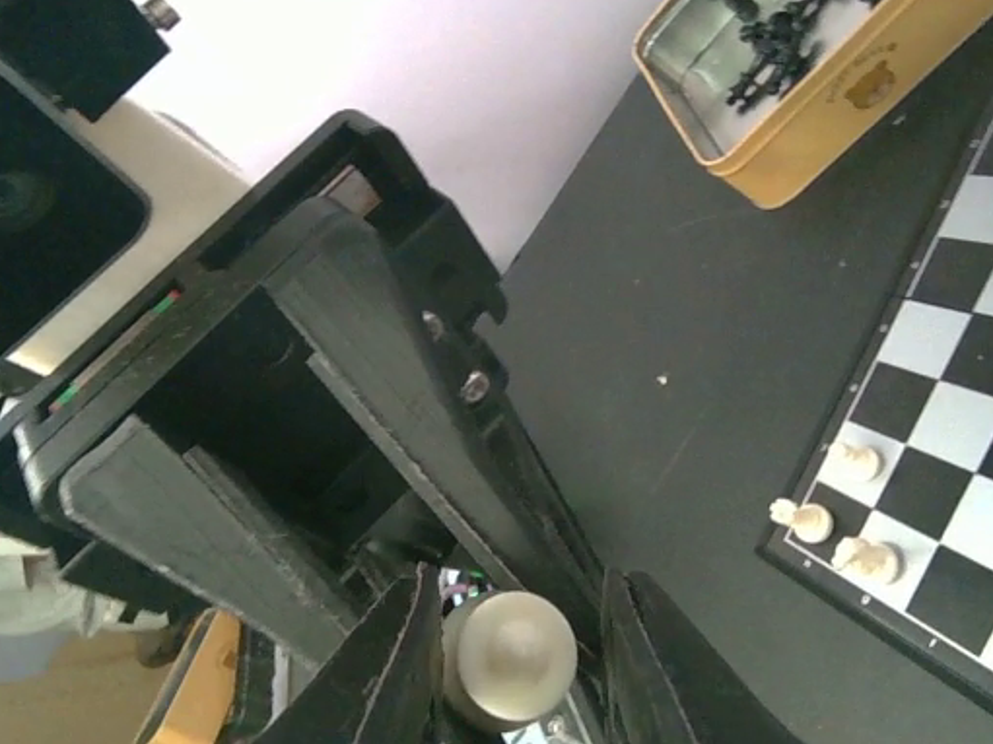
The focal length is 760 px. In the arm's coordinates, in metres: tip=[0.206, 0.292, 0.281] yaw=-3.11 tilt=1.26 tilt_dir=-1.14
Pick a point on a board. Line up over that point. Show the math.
Board: at (988, 393)
Spot straight below the gripper: (521, 610)
Offset right in the image ≈ -0.006 m (measured in the arm's xy plane; from this camera angle, the point appears right of the landing spot)
Offset up in the image ≈ 0.137 m
Image right, in the arm's axes = (cos(yaw), sin(yaw)) = (cos(-3.11), sin(-3.11)) = (-1.000, -0.032)
Image up, in the arm's axes = (-sin(yaw), cos(yaw)) = (0.032, -1.000)
Move = offset right * image right + offset up * image up = -0.006 * (-1.000, -0.032) + 0.137 * (0.032, -1.000) = (0.010, -0.137) m
Target = tip + move = (0.206, 0.292) + (0.010, -0.137) = (0.216, 0.155) m
Distance to move = sqrt(0.010^2 + (-0.137)^2) = 0.137 m
Lined up before moving (within 0.02 m)? 0.137 >= 0.02, so no
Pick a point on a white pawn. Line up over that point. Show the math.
White pawn: at (811, 523)
Spot straight below the gripper: (521, 610)
Offset right in the image ≈ -0.092 m (measured in the arm's xy plane; from this camera angle, the point appears right of the landing spot)
Offset up in the image ≈ 0.106 m
Image right, in the arm's axes = (cos(yaw), sin(yaw)) = (cos(-3.11), sin(-3.11)) = (-1.000, -0.032)
Image up, in the arm's axes = (-sin(yaw), cos(yaw)) = (0.032, -1.000)
Move = offset right * image right + offset up * image up = -0.092 * (-1.000, -0.032) + 0.106 * (0.032, -1.000) = (0.095, -0.103) m
Target = tip + move = (0.206, 0.292) + (0.095, -0.103) = (0.301, 0.189) m
Distance to move = sqrt(0.095^2 + (-0.103)^2) = 0.140 m
Lined up before moving (within 0.02 m)? 0.140 >= 0.02, so no
